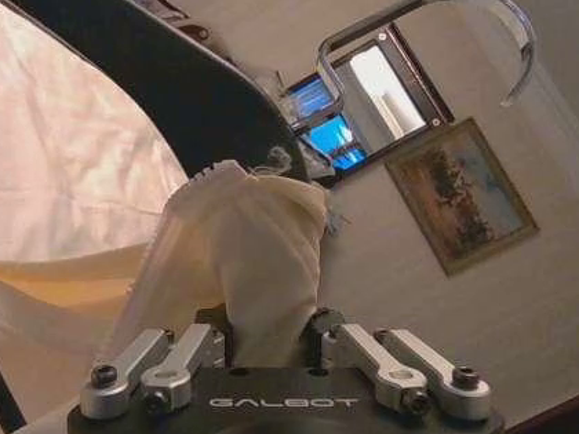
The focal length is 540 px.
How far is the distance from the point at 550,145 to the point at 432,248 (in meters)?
0.976

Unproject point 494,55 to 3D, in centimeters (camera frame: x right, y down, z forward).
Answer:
(130.9, -104.2, 355.4)

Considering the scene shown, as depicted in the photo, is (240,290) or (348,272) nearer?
(240,290)

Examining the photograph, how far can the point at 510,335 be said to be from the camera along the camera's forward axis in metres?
3.504

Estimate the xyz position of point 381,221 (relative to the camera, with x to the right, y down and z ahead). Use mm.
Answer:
(589, 24, 3592)

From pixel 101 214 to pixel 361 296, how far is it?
293.4 cm

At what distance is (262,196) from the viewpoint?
0.162m

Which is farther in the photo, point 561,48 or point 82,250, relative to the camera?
point 561,48

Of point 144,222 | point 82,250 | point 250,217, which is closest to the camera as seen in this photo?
point 250,217

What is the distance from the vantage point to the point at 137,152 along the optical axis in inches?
47.21

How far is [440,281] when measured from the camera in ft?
11.646

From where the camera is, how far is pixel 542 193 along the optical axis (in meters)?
3.510

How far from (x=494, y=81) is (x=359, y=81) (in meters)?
0.854

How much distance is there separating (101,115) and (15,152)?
0.470 meters

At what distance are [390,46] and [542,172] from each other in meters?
1.245

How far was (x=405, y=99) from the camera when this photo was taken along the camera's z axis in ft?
11.628

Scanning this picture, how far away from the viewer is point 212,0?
373.3 cm

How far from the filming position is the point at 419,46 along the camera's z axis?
3.596m

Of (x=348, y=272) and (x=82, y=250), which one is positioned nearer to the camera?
(x=82, y=250)

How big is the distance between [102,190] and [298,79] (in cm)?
296.3

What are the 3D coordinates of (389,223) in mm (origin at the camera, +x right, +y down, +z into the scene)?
(641, 41, 3587)

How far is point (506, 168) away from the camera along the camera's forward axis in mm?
3534

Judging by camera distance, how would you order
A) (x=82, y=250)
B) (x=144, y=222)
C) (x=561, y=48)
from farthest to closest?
(x=561, y=48), (x=144, y=222), (x=82, y=250)
